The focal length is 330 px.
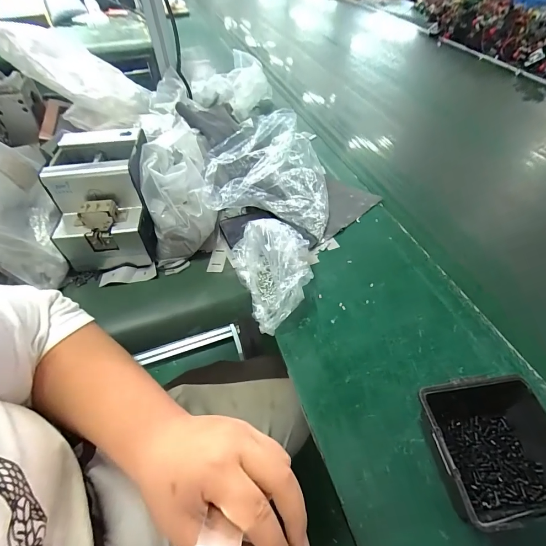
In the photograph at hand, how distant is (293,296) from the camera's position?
0.459m

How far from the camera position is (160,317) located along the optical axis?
48.6 cm

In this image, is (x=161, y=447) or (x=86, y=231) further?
(x=86, y=231)

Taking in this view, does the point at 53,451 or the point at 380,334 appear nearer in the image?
the point at 53,451

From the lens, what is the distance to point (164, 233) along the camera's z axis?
49.9 cm

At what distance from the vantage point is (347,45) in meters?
2.006

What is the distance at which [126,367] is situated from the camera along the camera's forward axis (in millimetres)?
328

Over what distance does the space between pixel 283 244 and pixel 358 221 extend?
0.191 meters

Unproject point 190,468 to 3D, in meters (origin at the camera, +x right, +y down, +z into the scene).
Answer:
(-0.055, 0.130, 0.217)

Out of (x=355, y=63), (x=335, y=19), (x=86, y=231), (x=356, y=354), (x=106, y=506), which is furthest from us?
(x=335, y=19)

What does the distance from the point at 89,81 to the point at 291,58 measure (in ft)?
4.894

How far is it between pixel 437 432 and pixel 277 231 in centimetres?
31.6

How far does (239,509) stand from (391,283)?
1.269ft

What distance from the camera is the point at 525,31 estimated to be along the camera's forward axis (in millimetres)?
1147

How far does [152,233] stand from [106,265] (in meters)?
0.089

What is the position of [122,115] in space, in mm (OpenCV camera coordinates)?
(-276, -288, 598)

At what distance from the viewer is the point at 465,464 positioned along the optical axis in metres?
0.337

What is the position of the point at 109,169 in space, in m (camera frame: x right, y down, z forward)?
(-0.232, -0.147, 0.464)

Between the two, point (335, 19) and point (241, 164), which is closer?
point (241, 164)

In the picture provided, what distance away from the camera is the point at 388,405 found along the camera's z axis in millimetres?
384

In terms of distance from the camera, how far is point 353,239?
575 mm

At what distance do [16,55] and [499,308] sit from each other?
1053 mm

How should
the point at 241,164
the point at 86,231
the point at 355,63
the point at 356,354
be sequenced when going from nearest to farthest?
the point at 356,354 → the point at 86,231 → the point at 241,164 → the point at 355,63
